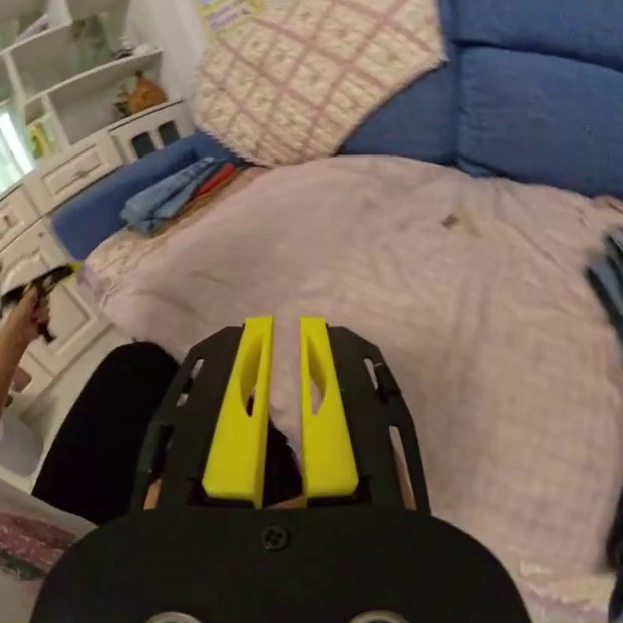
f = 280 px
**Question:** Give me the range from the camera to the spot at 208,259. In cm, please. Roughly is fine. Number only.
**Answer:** 69

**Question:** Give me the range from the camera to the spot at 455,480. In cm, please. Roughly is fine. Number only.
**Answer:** 25

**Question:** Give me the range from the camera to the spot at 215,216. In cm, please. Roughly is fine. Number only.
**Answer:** 89

